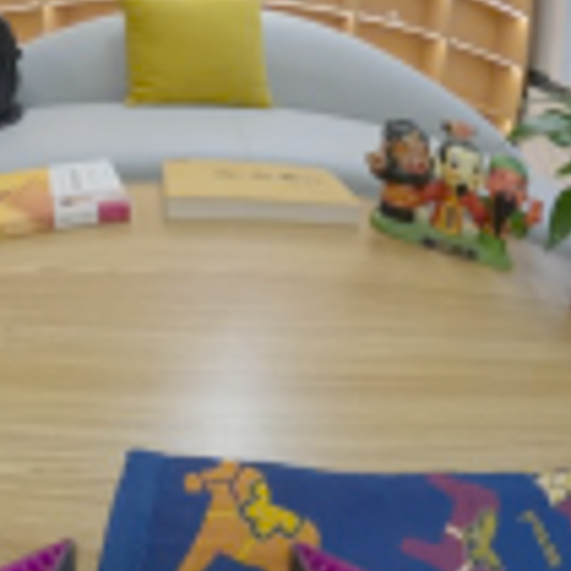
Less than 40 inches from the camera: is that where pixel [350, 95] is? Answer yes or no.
No.
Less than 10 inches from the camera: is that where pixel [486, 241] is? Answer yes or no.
No.
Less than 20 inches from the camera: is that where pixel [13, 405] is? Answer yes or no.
Yes.
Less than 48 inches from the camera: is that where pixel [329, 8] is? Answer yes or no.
No.
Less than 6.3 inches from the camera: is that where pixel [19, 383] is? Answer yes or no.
No.
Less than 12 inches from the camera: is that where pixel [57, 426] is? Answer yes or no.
Yes.
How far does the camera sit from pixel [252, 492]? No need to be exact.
I'd say 8 inches.
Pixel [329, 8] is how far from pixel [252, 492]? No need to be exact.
Best guess: 112 inches.
